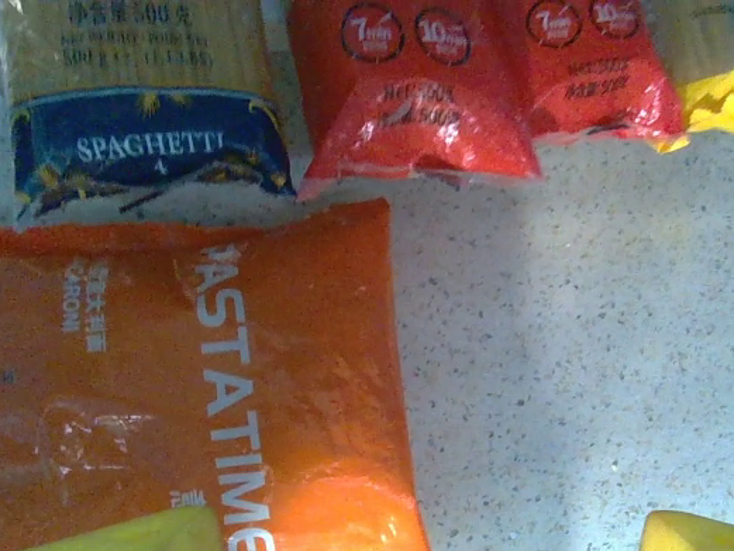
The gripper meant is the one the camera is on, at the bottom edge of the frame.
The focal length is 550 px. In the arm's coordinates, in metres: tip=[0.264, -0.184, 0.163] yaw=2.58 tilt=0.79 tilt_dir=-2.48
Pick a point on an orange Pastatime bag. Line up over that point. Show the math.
Orange Pastatime bag: pixel (182, 395)
Spot straight below the gripper: (329, 509)
Gap right in the picture ≈ -0.052 m
Gap up in the picture ≈ 0.037 m
Picture right, in the arm's axes = (cos(yaw), sin(yaw)) = (cos(2.58), sin(2.58)) = (-0.846, 0.533)
Picture up, in the arm's axes = (-sin(yaw), cos(yaw)) = (-0.533, -0.846)
Move = gap right × picture right + gap up × picture up = -0.052 × (-0.846, 0.533) + 0.037 × (-0.533, -0.846) = (0.024, -0.059) m
Target = tip + move = (0.264, -0.184) + (0.024, -0.059) = (0.288, -0.243) m
Distance to move = √(0.024² + (-0.059)²) = 0.064 m
Lined up before moving (within 0.02 m)? 0.064 ≥ 0.02, so no
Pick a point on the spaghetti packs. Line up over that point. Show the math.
Spaghetti packs: pixel (407, 85)
Spot straight below the gripper: (329, 509)
Gap right in the picture ≈ 0.008 m
Gap up in the picture ≈ 0.130 m
Picture right, in the arm's axes = (cos(yaw), sin(yaw)) = (cos(2.58), sin(2.58)) = (-0.846, 0.533)
Picture up, in the arm's axes = (-sin(yaw), cos(yaw)) = (-0.533, -0.846)
Move = gap right × picture right + gap up × picture up = 0.008 × (-0.846, 0.533) + 0.130 × (-0.533, -0.846) = (-0.076, -0.106) m
Target = tip + move = (0.264, -0.184) + (-0.076, -0.106) = (0.188, -0.290) m
Distance to move = √((-0.076)² + (-0.106)²) = 0.130 m
Lined up before moving (within 0.02 m)? 0.130 ≥ 0.02, so no
